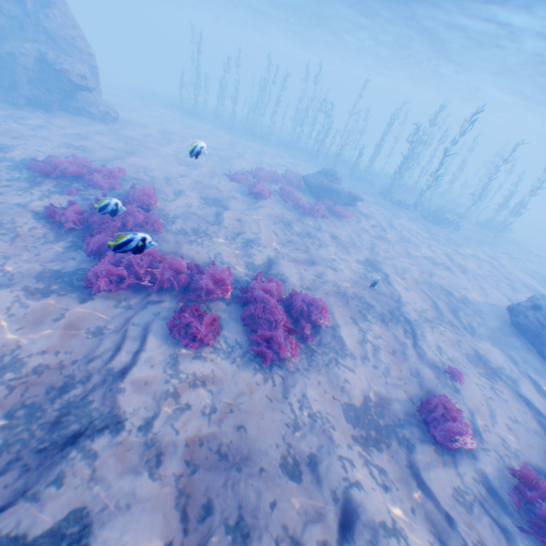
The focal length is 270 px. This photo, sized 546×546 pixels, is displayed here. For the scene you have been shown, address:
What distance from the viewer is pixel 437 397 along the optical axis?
6.42 meters

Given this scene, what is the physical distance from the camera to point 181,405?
4.83m

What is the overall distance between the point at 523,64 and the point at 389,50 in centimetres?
1508

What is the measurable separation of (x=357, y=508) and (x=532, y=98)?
46.9 metres

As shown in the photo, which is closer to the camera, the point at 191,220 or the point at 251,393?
the point at 251,393

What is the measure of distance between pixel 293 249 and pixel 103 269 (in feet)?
22.3

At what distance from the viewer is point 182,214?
35.6 ft

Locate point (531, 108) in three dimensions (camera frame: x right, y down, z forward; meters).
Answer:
(34.74, -22.11, 36.75)

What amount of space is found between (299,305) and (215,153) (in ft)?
55.4

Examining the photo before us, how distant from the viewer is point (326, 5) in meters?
25.6

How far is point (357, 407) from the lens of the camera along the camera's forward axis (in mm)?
5859

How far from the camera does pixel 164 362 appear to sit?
5449 millimetres

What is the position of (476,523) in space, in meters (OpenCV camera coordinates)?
(3.33, 4.10, 4.46)

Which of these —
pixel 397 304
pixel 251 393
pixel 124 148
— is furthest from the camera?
pixel 124 148

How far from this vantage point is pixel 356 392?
619cm

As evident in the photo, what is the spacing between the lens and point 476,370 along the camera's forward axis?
8086mm

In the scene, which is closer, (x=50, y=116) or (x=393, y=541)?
(x=393, y=541)

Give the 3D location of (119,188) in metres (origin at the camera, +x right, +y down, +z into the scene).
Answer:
(-6.07, -3.37, 10.83)

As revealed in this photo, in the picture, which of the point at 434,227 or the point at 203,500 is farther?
the point at 434,227

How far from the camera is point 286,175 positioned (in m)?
19.2

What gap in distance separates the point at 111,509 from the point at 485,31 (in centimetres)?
3151

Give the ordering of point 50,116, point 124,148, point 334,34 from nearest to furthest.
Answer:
point 124,148, point 50,116, point 334,34

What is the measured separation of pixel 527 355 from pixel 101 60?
3187 inches
